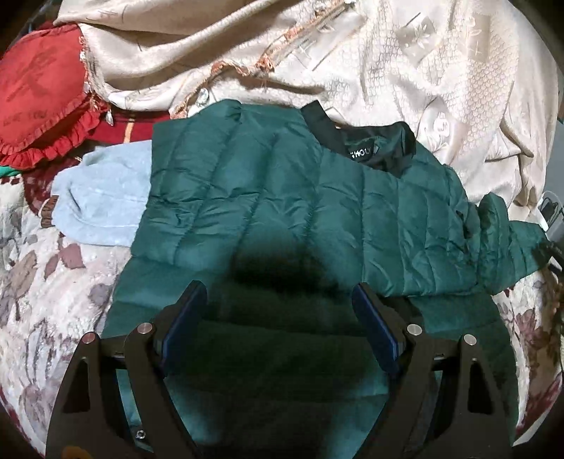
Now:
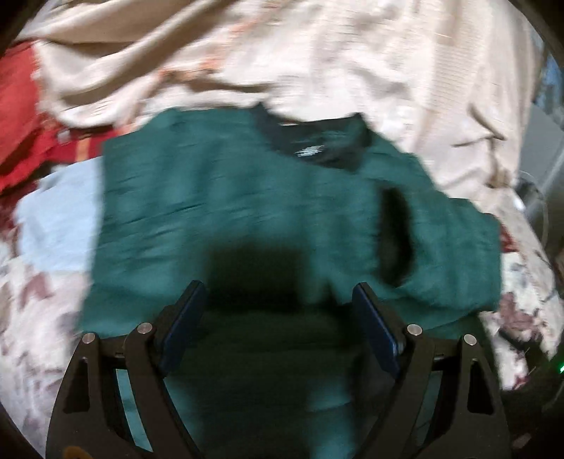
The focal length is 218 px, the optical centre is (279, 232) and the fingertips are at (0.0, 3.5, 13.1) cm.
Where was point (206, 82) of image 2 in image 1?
[260, 79]
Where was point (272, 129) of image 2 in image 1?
[324, 129]
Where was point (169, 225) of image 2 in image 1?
[225, 207]
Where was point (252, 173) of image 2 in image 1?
[307, 168]
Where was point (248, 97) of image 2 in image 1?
[299, 98]
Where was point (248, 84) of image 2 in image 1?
[300, 86]
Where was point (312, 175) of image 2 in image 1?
[362, 175]
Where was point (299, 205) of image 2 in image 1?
[349, 201]
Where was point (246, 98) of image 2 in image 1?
[298, 99]
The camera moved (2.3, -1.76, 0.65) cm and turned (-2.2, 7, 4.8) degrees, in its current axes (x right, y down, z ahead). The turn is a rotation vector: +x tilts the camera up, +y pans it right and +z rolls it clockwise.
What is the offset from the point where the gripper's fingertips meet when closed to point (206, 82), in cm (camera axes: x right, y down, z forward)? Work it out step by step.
Match in image 1: (260, 79)
Lens distortion: too large to triangulate
Depth: about 21.9 cm
Right of the camera: about -9.4 cm
Down from the camera: about -19.1 cm
From the fingertips = (right, down, depth) - fingertips = (-9.4, -19.1, 21.9) - (0.0, 3.5, 13.1) = (-9.4, -22.6, 8.8) cm
Would closing now pinch that exact spot? no
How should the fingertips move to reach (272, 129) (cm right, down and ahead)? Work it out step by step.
Match in image 1: (324, 129)
Lens distortion: too large to triangulate
Depth: about 23.6 cm
Right of the camera: about -0.8 cm
Down from the camera: about -12.1 cm
From the fingertips = (right, down, depth) - fingertips = (-0.8, -12.1, 23.6) - (0.0, 3.5, 13.1) = (-0.8, -15.6, 10.5) cm
Would closing now pinch that exact spot? no
